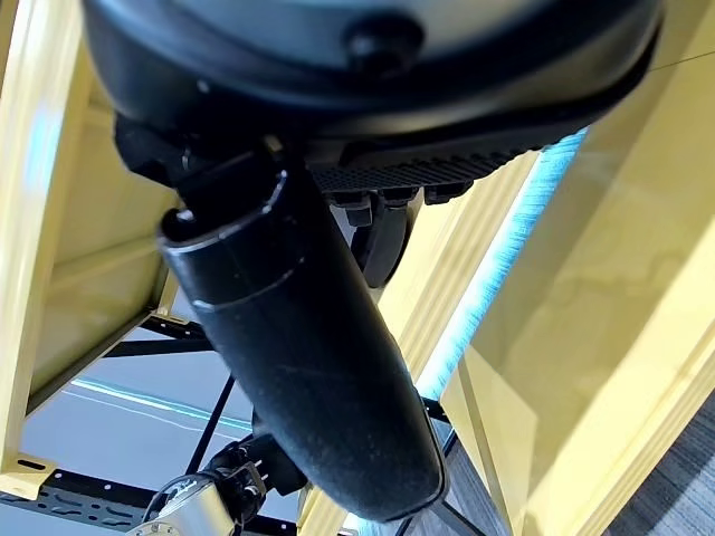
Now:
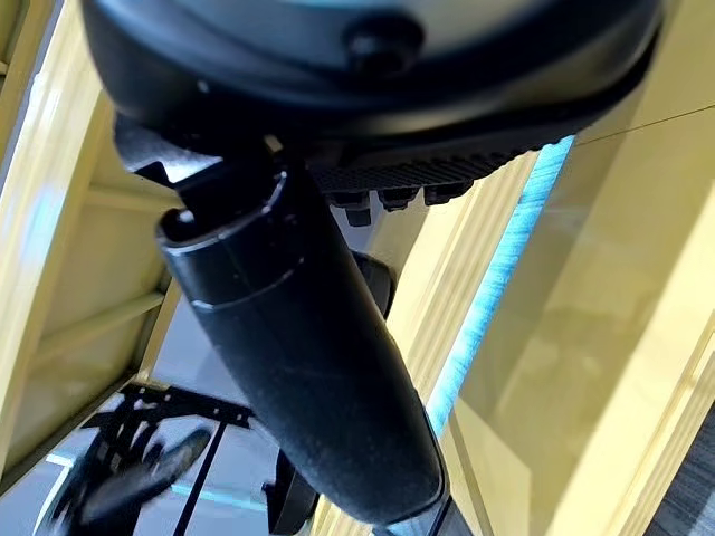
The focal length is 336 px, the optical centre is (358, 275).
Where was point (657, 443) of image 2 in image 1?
[672, 394]
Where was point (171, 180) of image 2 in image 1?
on the gripper
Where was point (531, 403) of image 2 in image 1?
[543, 353]
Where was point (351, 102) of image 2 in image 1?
on the gripper
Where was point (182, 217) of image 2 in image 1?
on the gripper
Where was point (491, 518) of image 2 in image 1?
[493, 457]
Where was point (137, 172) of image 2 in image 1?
on the gripper
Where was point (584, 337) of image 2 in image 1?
[607, 288]
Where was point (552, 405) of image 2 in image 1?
[565, 355]
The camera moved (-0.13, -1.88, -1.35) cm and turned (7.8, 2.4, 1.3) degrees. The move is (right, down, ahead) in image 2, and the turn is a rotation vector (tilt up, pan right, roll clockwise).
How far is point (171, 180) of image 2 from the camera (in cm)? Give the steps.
Match in image 1: it moves with the camera, so can't triangulate
Depth ≈ 6.2 cm
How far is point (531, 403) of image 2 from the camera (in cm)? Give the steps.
Match in image 1: (543, 353)
Lens distortion: small
With the camera's turn undone = (543, 353) rotated by (-7.8, -2.4, -1.3) degrees = (534, 396)
Shift in y = 396 − 403 = -7 px, too small to triangulate
Depth ≈ 64.4 cm
